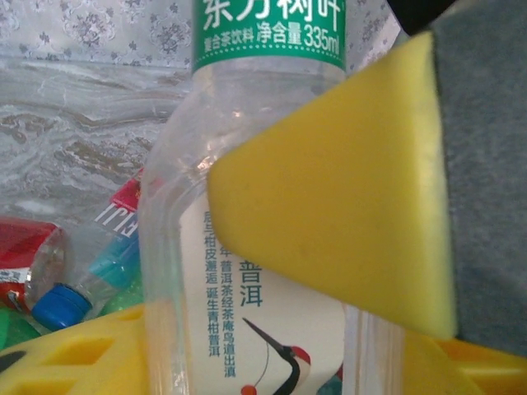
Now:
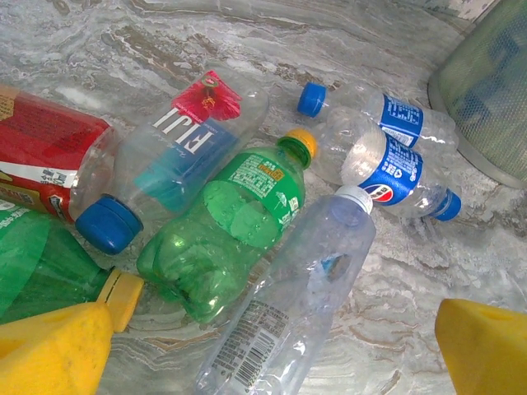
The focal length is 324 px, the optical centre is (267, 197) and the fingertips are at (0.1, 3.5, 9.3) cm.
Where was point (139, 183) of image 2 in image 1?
[85, 269]
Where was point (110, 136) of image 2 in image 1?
[59, 234]
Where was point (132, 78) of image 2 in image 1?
[81, 183]
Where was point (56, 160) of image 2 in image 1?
[11, 262]
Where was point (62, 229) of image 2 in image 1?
[21, 321]
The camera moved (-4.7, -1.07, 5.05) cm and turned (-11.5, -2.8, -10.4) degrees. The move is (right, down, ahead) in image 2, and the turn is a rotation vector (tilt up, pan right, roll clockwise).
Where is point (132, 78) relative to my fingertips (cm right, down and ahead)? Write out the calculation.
Match in image 1: (81, 183)
Lens distortion: small
Without the rotation = (81, 183) rotated by (11.5, 2.8, 10.4) degrees = (106, 85)
Parallax in x = 106 - 132 = -26 px
Pixels from centre = 106 - 267 = -161 px
Depth = (focal length * move right - pixels from centre * move ahead) / parallax = (324 * (-4.7) - (-161) * 5.05) / (-26) = (-1522.8 - (-813.05)) / (-26) = -709.75 / (-26) = 27.3 cm
Right of the camera ≈ -11.5 cm
Down from the camera ≈ -10.1 cm
Offset = (right, down, depth) - fingertips = (-11.5, -10.1, 27.3) - (0.1, 3.5, 9.3) = (-11.6, -13.6, 18.0) cm
Would the fingertips close on that exact spot? no
